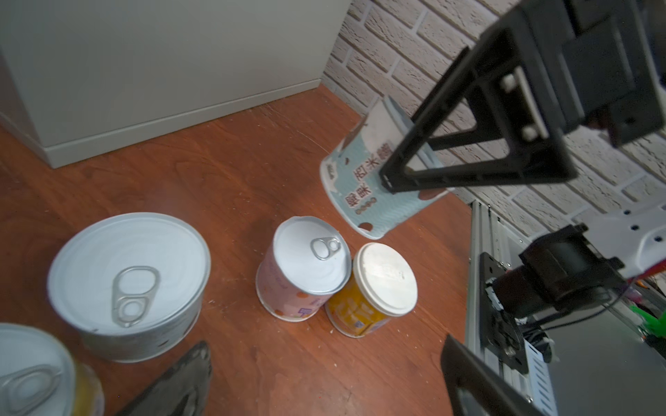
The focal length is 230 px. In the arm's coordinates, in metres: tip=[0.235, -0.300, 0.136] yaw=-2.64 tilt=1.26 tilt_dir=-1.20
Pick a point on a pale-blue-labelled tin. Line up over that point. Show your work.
Pale-blue-labelled tin: pixel (375, 194)
Going straight down, the gripper lands at: (258, 403)
Error right in the image ≈ 0.026 m
Error up in the image ≈ 0.083 m
Image right, in the arm's axes = (cos(yaw), sin(yaw)) = (cos(-2.64), sin(-2.64)) = (-0.877, -0.481)
Image up, in the arm's axes = (-sin(yaw), cos(yaw)) = (0.481, -0.877)
Move = error right × image right + error up × image up = 0.026 × (-0.877, -0.481) + 0.083 × (0.481, -0.877) = (0.017, -0.085) m
Goal = tip + move = (0.235, -0.300) + (0.017, -0.085) = (0.252, -0.385) m
Distance to move = √(0.017² + (-0.085)²) = 0.087 m
Lined up before the move (within 0.02 m)? 0.087 ≥ 0.02, so no
